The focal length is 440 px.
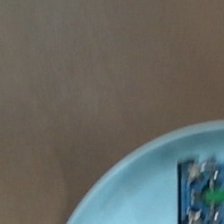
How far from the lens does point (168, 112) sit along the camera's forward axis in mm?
226

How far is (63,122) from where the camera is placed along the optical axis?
229mm

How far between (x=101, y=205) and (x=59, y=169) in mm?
29

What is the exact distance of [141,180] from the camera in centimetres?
21.5

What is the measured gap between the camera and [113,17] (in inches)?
9.19

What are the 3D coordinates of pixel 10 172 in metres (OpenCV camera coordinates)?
(-0.049, 0.030, 0.227)

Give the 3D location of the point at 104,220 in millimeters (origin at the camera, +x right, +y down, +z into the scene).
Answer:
(-4, 53, 215)

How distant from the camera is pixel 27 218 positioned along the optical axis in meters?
0.22

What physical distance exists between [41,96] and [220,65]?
0.09 meters

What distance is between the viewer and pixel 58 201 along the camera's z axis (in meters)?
0.22

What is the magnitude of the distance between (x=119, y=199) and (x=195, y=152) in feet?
0.14

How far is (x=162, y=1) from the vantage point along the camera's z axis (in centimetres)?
23.3

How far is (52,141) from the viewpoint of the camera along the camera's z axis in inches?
8.97

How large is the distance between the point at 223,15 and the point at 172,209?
4.12 inches

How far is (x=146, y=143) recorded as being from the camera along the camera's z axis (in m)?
0.23

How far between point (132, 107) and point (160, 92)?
0.054 feet

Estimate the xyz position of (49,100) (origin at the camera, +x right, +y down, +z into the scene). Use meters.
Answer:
(-0.030, -0.005, 0.230)

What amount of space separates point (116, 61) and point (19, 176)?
0.07 meters
